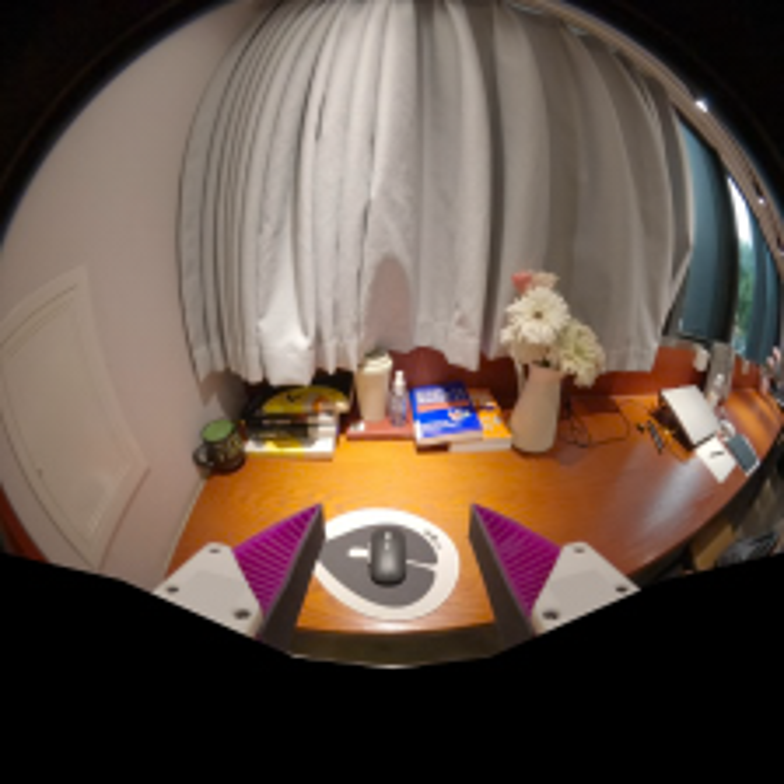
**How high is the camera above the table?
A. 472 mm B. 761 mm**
A

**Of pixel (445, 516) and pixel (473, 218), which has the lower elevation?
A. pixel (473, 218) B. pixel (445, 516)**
B

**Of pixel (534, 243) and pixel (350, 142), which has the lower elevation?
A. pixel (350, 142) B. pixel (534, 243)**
B

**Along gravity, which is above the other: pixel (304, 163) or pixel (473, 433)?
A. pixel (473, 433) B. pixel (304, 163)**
B

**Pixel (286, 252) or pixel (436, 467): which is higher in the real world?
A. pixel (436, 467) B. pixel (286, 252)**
B

